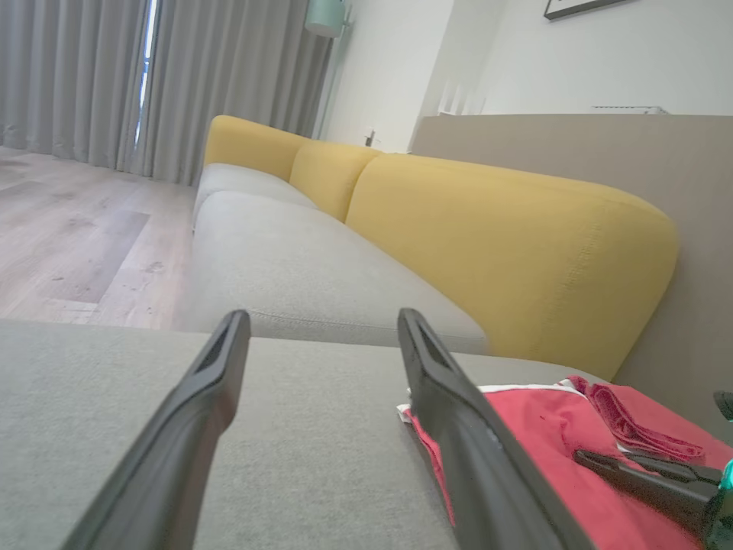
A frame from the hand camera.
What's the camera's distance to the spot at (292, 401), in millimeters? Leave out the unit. 298
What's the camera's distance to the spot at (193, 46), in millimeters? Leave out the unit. 2962
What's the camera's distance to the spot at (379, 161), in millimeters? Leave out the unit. 1566
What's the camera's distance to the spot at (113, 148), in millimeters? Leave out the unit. 2961
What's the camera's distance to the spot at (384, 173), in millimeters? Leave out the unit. 1476
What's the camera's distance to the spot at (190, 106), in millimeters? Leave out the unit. 3094
